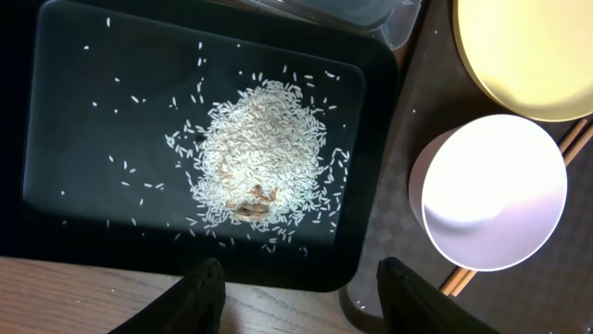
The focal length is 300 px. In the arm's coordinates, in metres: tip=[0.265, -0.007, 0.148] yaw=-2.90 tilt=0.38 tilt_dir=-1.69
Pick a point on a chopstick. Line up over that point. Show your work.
Chopstick: at (461, 281)
Going straight down, the gripper lands at: (271, 189)
Error right in the image ≈ 0.177 m
Error up in the image ≈ -0.089 m
Image right, in the arm's axes = (cos(yaw), sin(yaw)) = (cos(-2.90), sin(-2.90)) = (-0.971, -0.239)
Image up, in the arm's axes = (-sin(yaw), cos(yaw)) = (0.239, -0.971)
Move = error right × image right + error up × image up = 0.177 × (-0.971, -0.239) + (-0.089) × (0.239, -0.971) = (-0.193, 0.044) m
Target = tip + move = (0.265, -0.007) + (-0.193, 0.044) = (0.072, 0.037) m
Distance to move = √((-0.193)² + 0.044²) = 0.198 m
Already lined up (within 0.02 m)? 0.198 ≥ 0.02, so no
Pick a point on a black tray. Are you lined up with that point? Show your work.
Black tray: at (143, 50)
Going straight down, the gripper lands at: (271, 189)
Error right in the image ≈ -0.095 m
Error up in the image ≈ 0.105 m
Image right, in the arm's axes = (cos(yaw), sin(yaw)) = (cos(-2.90), sin(-2.90)) = (-0.971, -0.239)
Image up, in the arm's axes = (-sin(yaw), cos(yaw)) = (0.239, -0.971)
Move = error right × image right + error up × image up = -0.095 × (-0.971, -0.239) + 0.105 × (0.239, -0.971) = (0.117, -0.079) m
Target = tip + move = (0.265, -0.007) + (0.117, -0.079) = (0.382, -0.086) m
Distance to move = √(0.117² + (-0.079)²) = 0.141 m
Lined up (within 0.02 m)? 0.141 ≥ 0.02, so no
